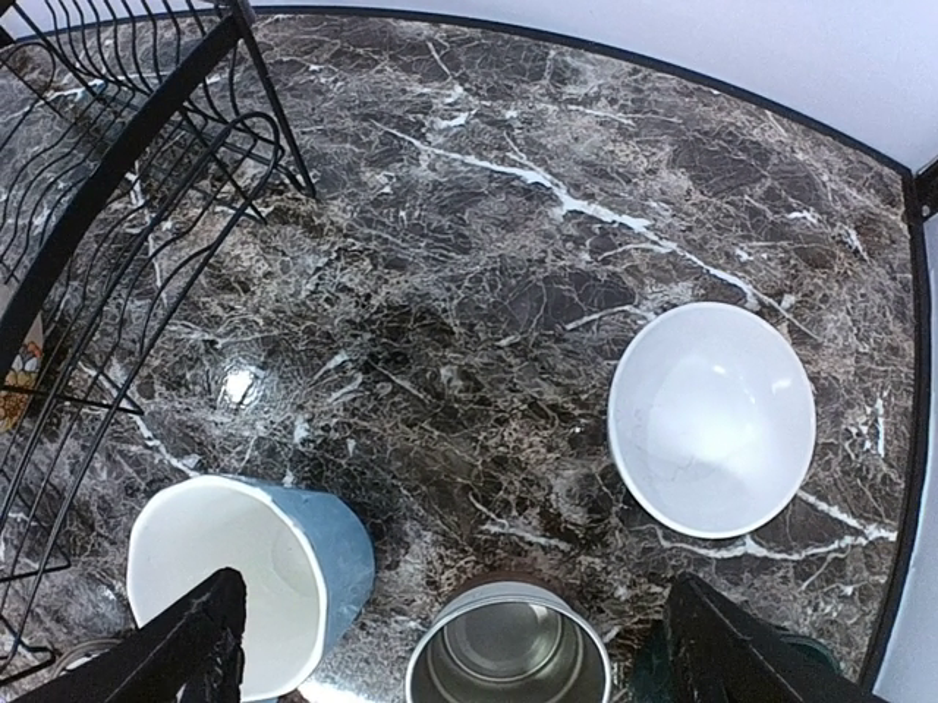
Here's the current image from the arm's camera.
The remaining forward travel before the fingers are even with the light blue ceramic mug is 95 mm.
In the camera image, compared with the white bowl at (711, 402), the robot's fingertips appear lower.
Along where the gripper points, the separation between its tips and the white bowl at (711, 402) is 152 mm.
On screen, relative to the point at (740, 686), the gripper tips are higher.
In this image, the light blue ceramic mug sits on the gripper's left.
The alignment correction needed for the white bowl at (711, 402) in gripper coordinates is 139 mm right and 45 mm down.
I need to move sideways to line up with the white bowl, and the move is 139 mm right.
